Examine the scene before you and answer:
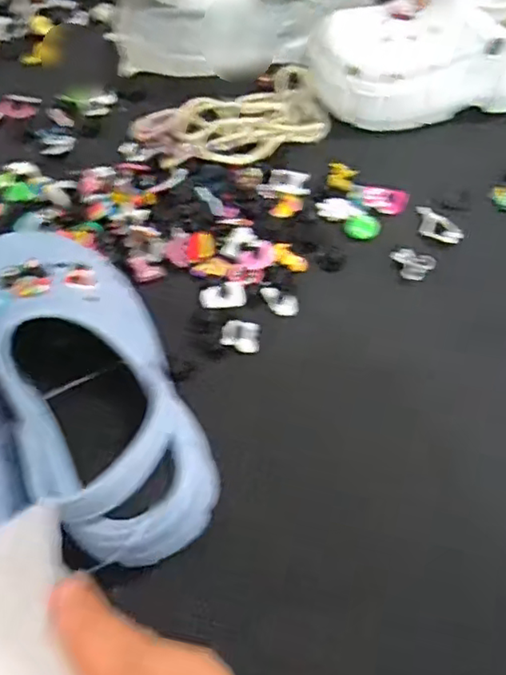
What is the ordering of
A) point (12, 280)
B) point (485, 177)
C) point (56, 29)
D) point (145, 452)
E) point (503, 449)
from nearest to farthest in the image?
point (145, 452) → point (12, 280) → point (503, 449) → point (485, 177) → point (56, 29)

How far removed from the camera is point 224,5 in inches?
27.42

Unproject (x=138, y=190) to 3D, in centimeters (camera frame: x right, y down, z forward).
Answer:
(-10.4, -13.4, 55.4)

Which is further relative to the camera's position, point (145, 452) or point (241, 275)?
point (241, 275)

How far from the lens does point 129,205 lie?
53.4cm

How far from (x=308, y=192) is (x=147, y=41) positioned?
0.847ft

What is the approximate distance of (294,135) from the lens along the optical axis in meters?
0.59

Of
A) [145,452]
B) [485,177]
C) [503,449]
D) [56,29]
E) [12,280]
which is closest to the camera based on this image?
[145,452]

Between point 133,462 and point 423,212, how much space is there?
1.144 feet

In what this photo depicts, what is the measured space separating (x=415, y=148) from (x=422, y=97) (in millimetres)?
51

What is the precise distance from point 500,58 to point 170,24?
34.9 cm

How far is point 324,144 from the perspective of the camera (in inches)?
23.79

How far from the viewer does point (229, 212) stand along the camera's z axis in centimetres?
54.0

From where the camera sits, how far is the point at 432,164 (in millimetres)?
600

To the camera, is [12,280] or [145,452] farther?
[12,280]

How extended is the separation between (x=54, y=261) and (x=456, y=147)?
0.41 m

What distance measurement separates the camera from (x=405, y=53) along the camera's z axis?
0.56 meters

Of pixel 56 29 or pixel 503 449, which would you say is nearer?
pixel 503 449

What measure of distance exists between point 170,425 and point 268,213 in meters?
0.26

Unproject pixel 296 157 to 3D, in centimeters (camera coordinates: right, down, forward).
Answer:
(4.3, -17.8, 59.3)

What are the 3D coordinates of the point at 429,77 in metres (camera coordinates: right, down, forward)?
(0.167, -0.245, 0.560)

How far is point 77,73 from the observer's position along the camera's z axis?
682mm

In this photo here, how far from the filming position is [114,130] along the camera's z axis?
24.77 inches
